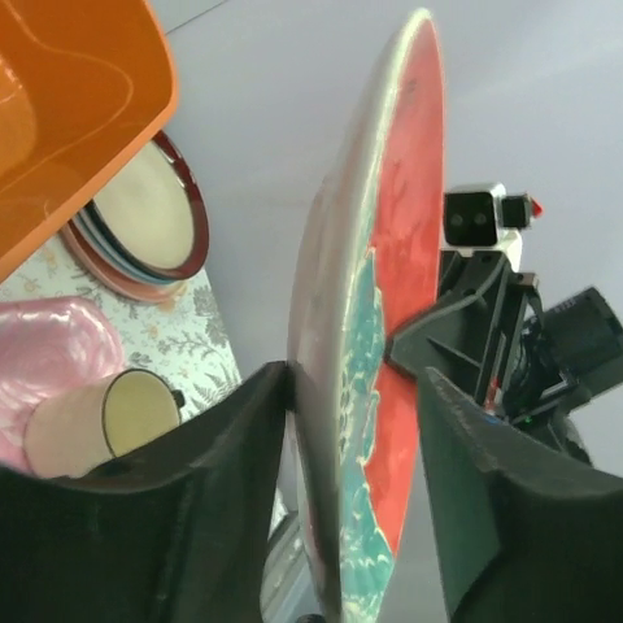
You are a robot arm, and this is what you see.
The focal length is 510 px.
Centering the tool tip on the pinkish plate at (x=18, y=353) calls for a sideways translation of 259 millimeters left.
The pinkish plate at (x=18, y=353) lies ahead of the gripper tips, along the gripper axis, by 143 millimeters.
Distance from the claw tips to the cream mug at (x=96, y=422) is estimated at 292 millimeters.
